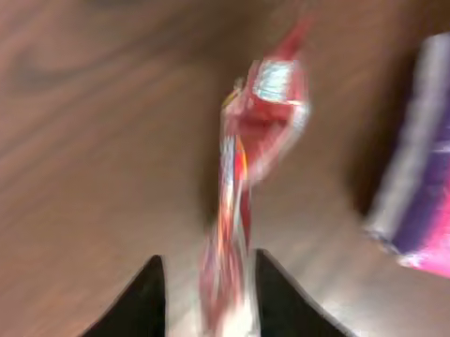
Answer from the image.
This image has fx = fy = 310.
(1) How far ahead of the fingertips is the pink-purple pack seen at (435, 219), measured along the gripper's pointing direction?
Solution: 0.063 m ahead.
(2) Relative to my fingertips, how far to the side is the pink-purple pack?
Solution: Around 0.125 m right.
